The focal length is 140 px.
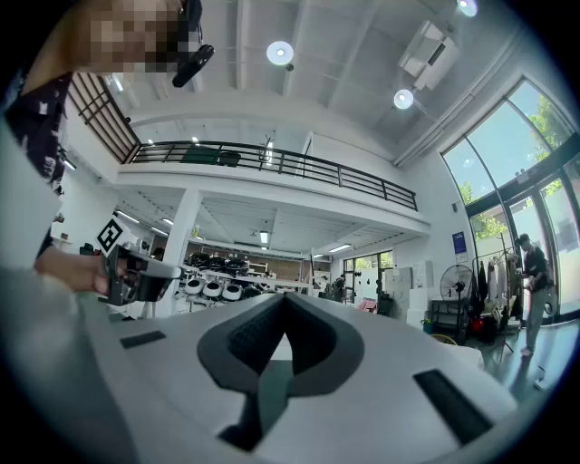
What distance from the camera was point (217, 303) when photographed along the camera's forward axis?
1565mm

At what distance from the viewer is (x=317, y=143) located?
2991 mm

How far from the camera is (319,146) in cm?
297.1

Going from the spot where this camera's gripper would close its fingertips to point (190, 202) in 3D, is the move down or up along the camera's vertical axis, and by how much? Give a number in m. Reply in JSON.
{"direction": "up", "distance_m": 0.449}

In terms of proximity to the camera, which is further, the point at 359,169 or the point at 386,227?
the point at 359,169

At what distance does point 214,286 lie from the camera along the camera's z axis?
1773mm

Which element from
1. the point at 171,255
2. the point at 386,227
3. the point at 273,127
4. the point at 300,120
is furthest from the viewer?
the point at 273,127

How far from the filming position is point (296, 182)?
209.9cm

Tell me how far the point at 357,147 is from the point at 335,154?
86.7 cm

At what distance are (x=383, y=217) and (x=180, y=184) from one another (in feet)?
12.227

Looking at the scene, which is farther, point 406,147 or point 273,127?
point 273,127

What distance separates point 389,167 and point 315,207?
291.9 cm

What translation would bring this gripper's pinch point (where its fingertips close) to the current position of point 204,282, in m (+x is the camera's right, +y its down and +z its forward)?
(-1.327, 0.781, 1.696)

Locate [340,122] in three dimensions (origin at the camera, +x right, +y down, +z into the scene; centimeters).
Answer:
(134.0, -286.3, 300.1)

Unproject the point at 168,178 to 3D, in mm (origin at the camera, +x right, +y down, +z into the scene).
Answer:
(-2249, -923, 1891)

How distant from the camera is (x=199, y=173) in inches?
76.74

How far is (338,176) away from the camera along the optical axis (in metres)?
2.573

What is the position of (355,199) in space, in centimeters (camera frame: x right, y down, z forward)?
(112.1, -49.4, 218.5)

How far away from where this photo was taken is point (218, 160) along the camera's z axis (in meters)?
2.430

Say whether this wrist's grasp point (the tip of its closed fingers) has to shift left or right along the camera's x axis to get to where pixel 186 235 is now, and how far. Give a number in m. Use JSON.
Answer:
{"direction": "left", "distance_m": 1.575}

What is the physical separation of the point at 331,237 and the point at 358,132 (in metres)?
3.174

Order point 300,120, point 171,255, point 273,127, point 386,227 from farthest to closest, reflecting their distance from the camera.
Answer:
point 273,127
point 300,120
point 386,227
point 171,255

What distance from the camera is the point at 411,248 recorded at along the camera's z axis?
2.798m

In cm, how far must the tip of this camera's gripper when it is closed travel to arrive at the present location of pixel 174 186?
280.4

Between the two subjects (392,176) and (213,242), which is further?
(392,176)

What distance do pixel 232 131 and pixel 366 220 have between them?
215.06 inches

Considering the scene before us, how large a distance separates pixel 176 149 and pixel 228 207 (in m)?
1.885
